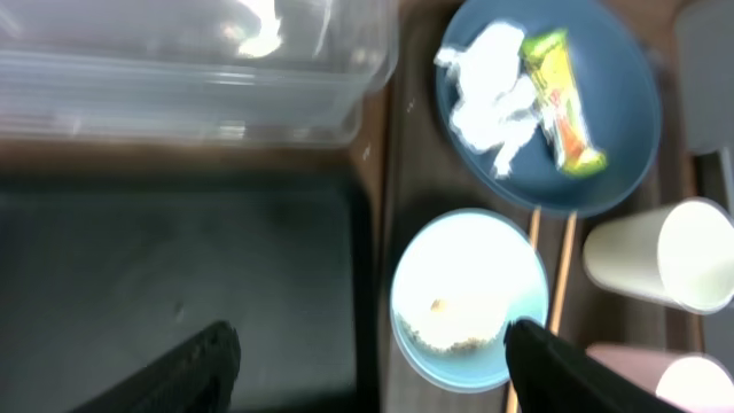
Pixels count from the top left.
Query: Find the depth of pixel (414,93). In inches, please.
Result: 12.7 in.
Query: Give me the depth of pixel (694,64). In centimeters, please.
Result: 38.2 cm.
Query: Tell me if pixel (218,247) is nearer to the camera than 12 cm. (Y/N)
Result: N.
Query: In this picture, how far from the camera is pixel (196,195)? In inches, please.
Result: 10.7 in.
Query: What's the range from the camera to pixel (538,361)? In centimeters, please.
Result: 7.6 cm.
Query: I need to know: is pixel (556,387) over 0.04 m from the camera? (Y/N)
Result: Y.
